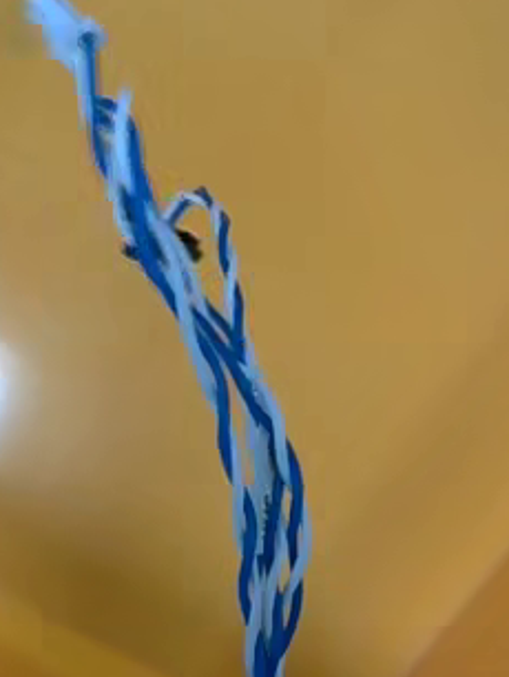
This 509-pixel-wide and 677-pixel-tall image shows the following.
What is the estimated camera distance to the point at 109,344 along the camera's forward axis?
0.825 ft

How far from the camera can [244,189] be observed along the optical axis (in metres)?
0.24

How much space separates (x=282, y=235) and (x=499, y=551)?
0.399 feet

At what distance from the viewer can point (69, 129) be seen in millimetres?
232

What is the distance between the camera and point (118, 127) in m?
0.23

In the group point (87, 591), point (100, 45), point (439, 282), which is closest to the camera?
point (100, 45)

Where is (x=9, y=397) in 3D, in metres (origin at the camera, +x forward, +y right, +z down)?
(0.258, -0.072, 0.017)

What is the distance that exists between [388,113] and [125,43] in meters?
0.07

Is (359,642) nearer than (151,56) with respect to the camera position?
No

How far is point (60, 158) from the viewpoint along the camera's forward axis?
235 mm

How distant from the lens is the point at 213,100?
229 millimetres

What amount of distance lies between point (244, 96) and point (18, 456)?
0.411 feet

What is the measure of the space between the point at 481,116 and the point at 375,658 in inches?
6.85

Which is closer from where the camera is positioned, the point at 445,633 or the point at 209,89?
the point at 209,89

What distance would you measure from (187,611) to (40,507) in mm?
58

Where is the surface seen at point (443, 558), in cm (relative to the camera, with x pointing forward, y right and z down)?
(27.3, 5.9, 6.9)

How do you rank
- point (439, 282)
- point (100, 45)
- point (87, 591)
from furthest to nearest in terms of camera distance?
point (87, 591)
point (439, 282)
point (100, 45)

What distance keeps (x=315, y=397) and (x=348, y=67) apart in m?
0.09

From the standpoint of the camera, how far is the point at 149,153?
234mm

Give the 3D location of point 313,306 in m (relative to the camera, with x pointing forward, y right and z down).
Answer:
(0.247, 0.017, -0.009)

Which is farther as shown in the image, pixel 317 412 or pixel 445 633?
pixel 445 633

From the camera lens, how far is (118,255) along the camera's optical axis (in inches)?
9.60

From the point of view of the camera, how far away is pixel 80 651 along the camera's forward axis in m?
0.28
